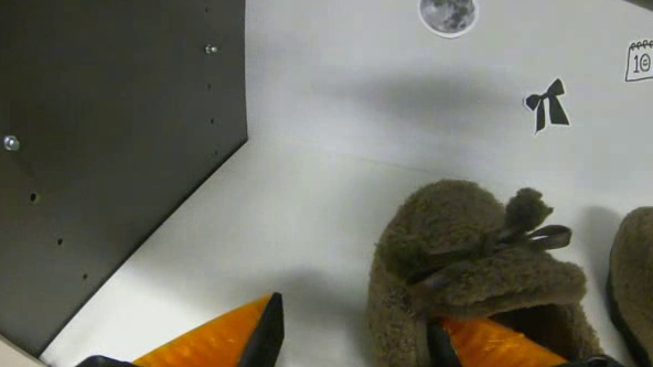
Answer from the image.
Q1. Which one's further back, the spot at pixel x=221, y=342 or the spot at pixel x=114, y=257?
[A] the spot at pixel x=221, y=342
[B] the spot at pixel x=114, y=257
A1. B

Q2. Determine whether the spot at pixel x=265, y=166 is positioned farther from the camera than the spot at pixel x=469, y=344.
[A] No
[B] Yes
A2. B

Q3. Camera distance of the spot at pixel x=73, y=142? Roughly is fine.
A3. 6 inches.

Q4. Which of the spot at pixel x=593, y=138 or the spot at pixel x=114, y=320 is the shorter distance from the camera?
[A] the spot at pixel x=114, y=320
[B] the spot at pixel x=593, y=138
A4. A

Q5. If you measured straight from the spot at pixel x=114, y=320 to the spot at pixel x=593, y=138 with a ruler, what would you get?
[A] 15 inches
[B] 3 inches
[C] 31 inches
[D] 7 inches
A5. A

